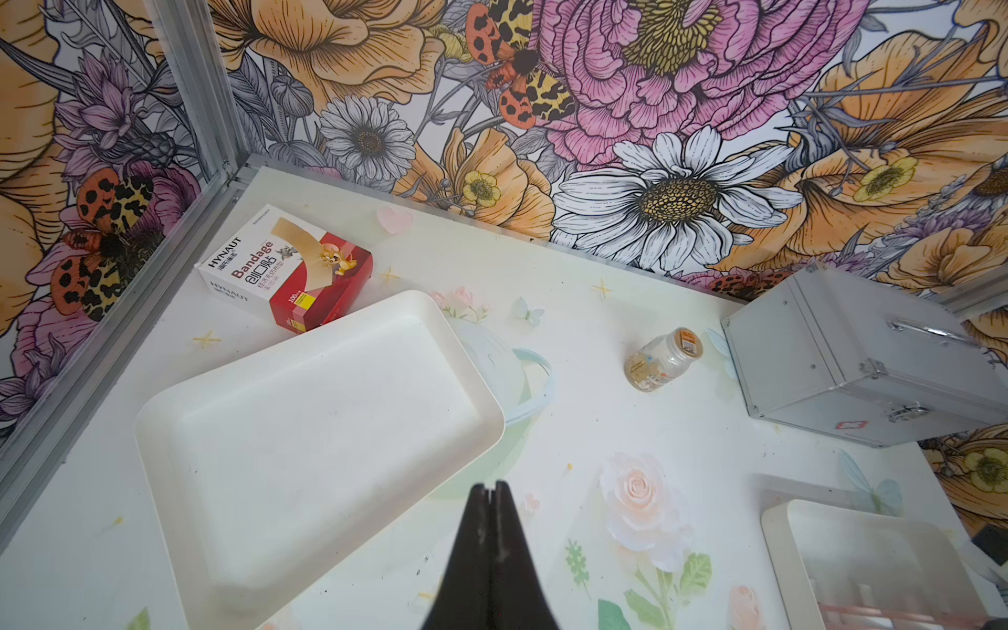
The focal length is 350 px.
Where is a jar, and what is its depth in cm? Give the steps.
Pixel: (660, 360)
Edges: (629, 382), (697, 336)
Span in pixels = √((697 - 629)² + (382 - 336)²) = 82 px
Actual span ≈ 10.2 cm
Distance from the camera = focal length × actual span / span in pixels = 350 × 10.2 / 82 = 43.5 cm
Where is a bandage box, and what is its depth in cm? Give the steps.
Pixel: (283, 267)
Edges: (265, 312), (309, 223)
Span in pixels = √((309 - 265)² + (312 - 223)²) = 99 px
Actual span ≈ 10.8 cm
Distance from the camera = focal length × actual span / span in pixels = 350 × 10.8 / 99 = 38.2 cm
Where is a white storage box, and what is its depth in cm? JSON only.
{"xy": [304, 413], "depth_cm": 34.7}
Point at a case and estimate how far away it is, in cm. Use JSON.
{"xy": [850, 354], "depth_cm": 41.5}
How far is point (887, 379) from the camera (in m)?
0.399
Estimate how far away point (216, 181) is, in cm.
49.7
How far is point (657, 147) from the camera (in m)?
0.467
